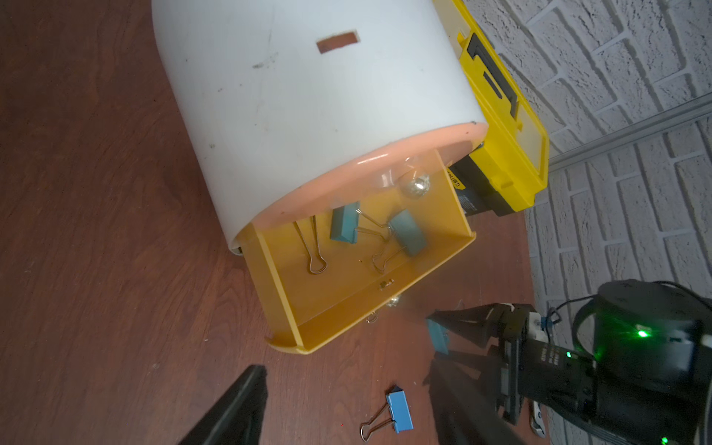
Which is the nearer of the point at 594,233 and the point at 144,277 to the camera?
the point at 144,277

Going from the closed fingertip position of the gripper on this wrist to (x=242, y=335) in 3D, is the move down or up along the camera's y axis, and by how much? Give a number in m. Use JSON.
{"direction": "down", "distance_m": 0.066}

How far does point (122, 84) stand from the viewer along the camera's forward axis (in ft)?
0.91

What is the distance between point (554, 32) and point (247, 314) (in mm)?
672

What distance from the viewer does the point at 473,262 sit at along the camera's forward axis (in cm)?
56.5

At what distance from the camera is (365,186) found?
0.516 feet

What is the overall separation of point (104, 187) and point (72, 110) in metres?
0.08

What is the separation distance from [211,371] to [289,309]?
18.6cm

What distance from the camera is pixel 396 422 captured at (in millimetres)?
364

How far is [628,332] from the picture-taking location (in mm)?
196

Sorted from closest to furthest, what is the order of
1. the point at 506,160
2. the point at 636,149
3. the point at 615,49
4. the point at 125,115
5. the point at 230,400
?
the point at 230,400
the point at 125,115
the point at 506,160
the point at 615,49
the point at 636,149

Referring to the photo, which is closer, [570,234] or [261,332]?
[261,332]

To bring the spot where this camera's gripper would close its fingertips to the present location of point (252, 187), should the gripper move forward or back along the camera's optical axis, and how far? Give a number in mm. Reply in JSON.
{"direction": "forward", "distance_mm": 46}

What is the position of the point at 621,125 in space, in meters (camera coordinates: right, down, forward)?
(0.661, -0.235, 0.609)

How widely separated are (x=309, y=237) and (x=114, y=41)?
0.31 metres

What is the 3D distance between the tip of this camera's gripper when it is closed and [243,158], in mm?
116

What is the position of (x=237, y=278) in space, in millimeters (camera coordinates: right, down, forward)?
(-136, 57, 300)

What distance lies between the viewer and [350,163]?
12.4cm

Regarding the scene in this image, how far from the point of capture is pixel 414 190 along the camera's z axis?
18.1 cm

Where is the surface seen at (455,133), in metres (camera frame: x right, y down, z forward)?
(0.062, -0.053, 0.148)

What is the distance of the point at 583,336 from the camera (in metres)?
0.26

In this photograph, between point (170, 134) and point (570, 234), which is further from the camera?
point (570, 234)

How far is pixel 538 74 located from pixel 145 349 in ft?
2.56

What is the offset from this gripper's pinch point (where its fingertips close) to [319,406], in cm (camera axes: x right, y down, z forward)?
(-4.0, 16.3, 22.4)

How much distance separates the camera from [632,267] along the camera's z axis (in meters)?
0.57

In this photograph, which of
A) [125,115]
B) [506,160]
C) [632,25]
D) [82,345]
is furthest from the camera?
[632,25]

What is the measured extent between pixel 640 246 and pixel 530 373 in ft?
1.92
